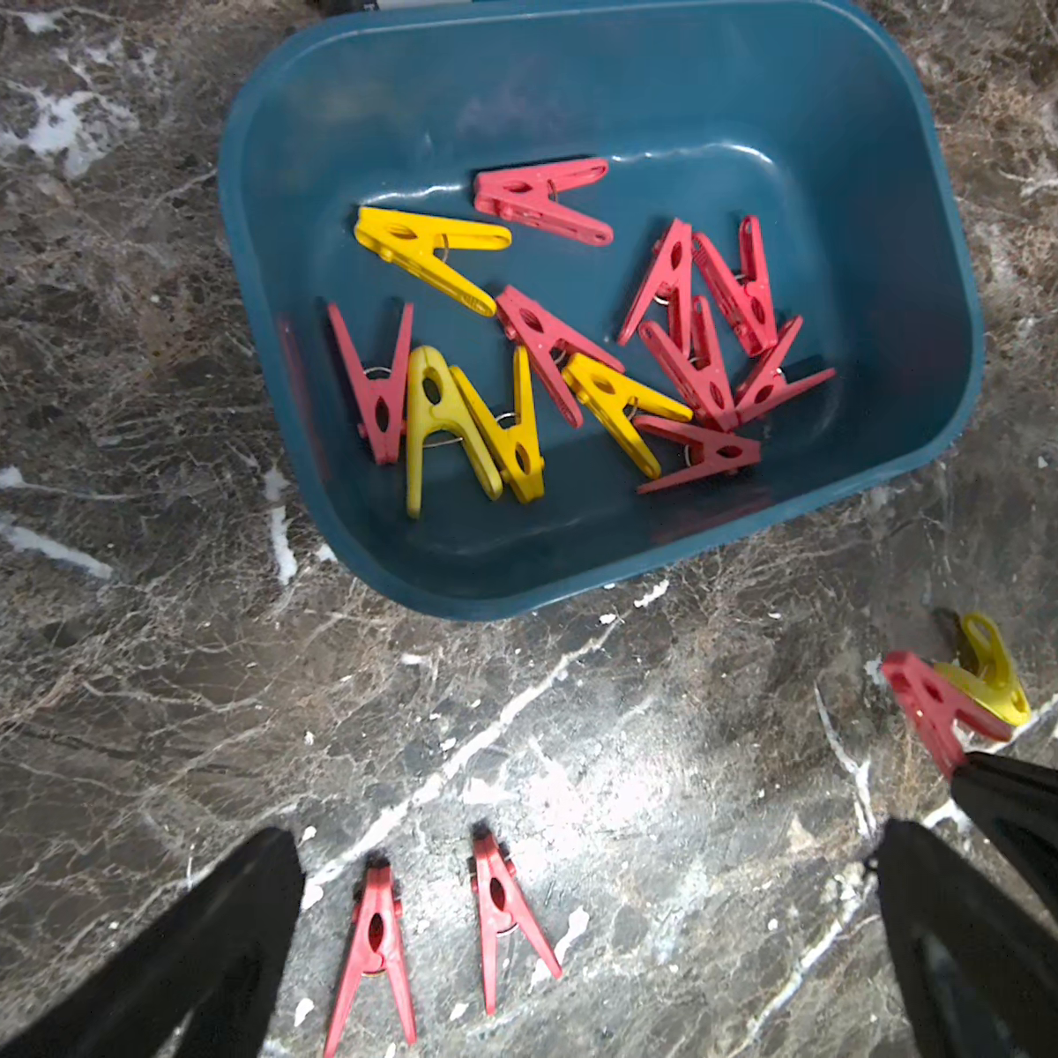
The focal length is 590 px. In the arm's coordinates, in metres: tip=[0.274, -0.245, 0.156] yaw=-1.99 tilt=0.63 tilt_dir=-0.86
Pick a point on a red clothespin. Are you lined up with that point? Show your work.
Red clothespin: at (510, 192)
Where the gripper would land if lowered vertically: (473, 687)
Gap right in the image ≈ 0.009 m
Gap up in the image ≈ 0.178 m
Image right, in the arm's axes = (cos(yaw), sin(yaw)) = (cos(-1.99), sin(-1.99)) = (-0.407, -0.913)
Image up, in the arm's axes = (-sin(yaw), cos(yaw)) = (0.913, -0.407)
Move = gap right × image right + gap up × image up = 0.009 × (-0.407, -0.913) + 0.178 × (0.913, -0.407) = (0.159, -0.081) m
Target = tip + move = (0.274, -0.245) + (0.159, -0.081) = (0.433, -0.326) m
Distance to move = √(0.159² + (-0.081)²) = 0.178 m
Lined up (within 0.02 m)? 0.178 ≥ 0.02, so no
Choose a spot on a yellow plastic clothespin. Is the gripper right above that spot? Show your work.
Yellow plastic clothespin: at (404, 236)
Where the gripper would land if lowered vertically: (473, 687)
Gap right in the image ≈ -0.030 m
Gap up in the image ≈ 0.160 m
Image right, in the arm's axes = (cos(yaw), sin(yaw)) = (cos(-1.99), sin(-1.99)) = (-0.407, -0.913)
Image up, in the arm's axes = (-sin(yaw), cos(yaw)) = (0.913, -0.407)
Move = gap right × image right + gap up × image up = -0.030 × (-0.407, -0.913) + 0.160 × (0.913, -0.407) = (0.158, -0.038) m
Target = tip + move = (0.274, -0.245) + (0.158, -0.038) = (0.432, -0.283) m
Distance to move = √(0.158² + (-0.038)²) = 0.163 m
Lined up (within 0.02 m)? 0.163 ≥ 0.02, so no
